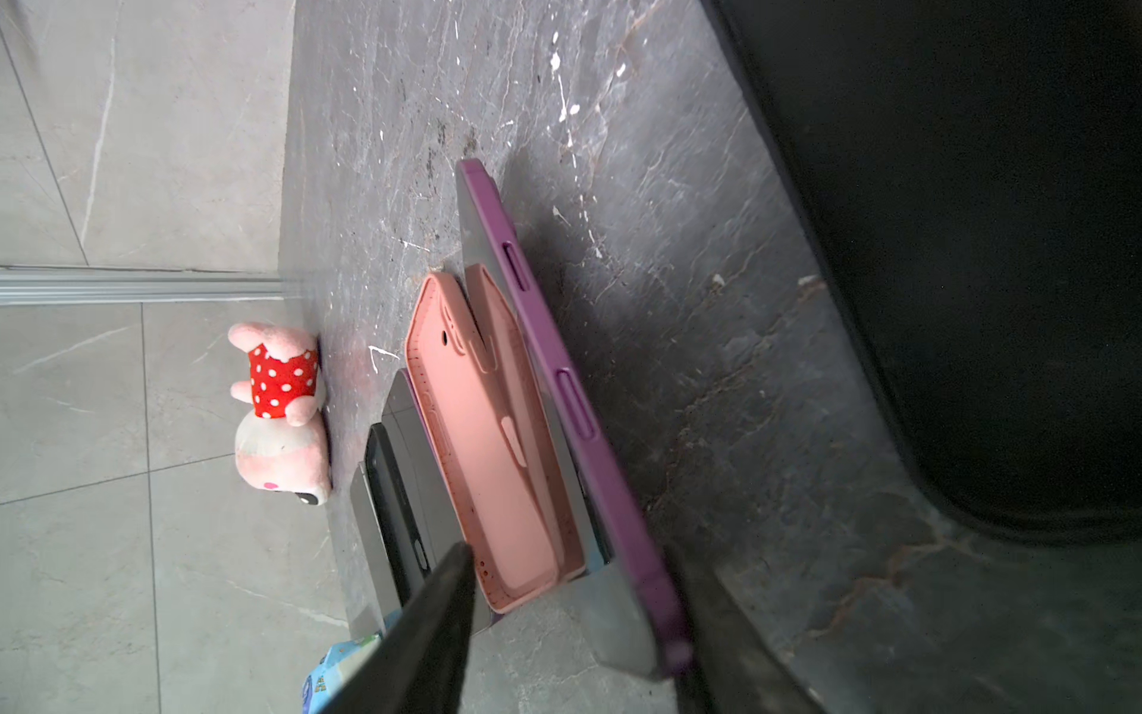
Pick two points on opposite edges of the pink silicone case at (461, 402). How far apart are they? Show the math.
True span ~ 15.8 cm
Edge pixels: (421, 287), (530, 598)
Span in the image = sqrt((530 - 421)**2 + (598 - 287)**2) = 330 px
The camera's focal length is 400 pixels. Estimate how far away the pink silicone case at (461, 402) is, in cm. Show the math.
Depth = focal length * true span / span in the image = 400 * 15.8 / 330 = 19.2 cm
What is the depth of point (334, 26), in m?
0.332
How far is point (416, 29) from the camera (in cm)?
22.3
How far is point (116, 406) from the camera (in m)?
0.560
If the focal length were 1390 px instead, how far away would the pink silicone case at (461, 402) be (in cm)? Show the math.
Depth = focal length * true span / span in the image = 1390 * 15.8 / 330 = 66.6 cm
